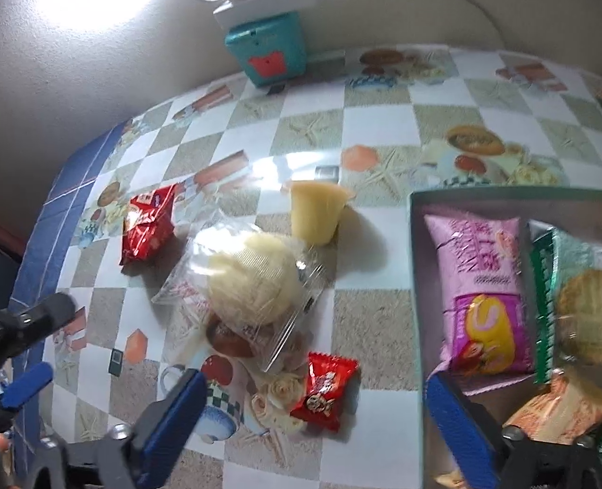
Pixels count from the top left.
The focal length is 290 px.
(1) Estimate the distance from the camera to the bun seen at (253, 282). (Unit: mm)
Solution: roughly 161 mm
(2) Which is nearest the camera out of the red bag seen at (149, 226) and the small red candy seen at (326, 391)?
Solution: the small red candy
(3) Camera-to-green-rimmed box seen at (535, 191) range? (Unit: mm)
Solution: roughly 145 mm
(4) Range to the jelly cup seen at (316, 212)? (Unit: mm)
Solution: roughly 180 mm
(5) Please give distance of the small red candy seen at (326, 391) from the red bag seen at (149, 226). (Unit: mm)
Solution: roughly 183 mm
